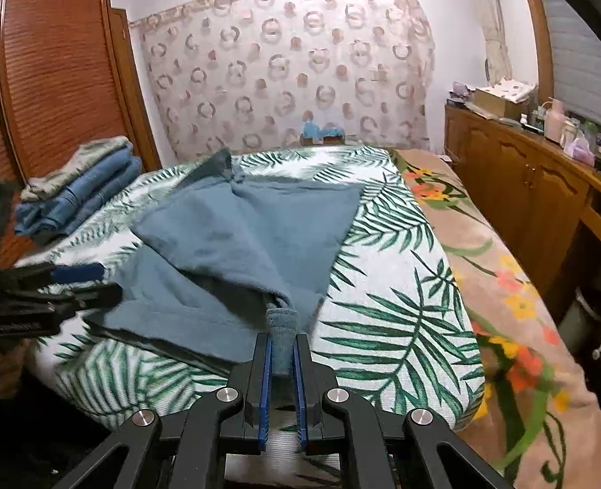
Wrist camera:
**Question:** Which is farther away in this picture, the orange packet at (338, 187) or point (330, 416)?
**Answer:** orange packet not visible

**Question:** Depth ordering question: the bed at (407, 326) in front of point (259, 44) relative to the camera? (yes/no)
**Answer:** yes

